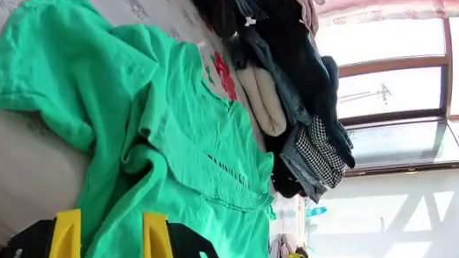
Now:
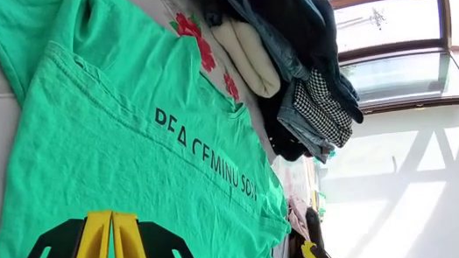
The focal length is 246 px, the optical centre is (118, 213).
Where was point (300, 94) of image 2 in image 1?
[301, 136]
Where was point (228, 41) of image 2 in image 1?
[248, 83]
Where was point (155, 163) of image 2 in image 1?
[197, 140]
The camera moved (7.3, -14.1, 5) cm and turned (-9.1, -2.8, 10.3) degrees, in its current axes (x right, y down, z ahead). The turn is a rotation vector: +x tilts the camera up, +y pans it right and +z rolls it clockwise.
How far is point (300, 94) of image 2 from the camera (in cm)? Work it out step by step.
Same point in image 1: (301, 136)
Lens distortion: too large to triangulate
Depth ≈ 58.3 cm
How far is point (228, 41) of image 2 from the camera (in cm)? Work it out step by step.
Same point in image 1: (248, 83)
Lens distortion: too large to triangulate
Depth ≈ 53.8 cm
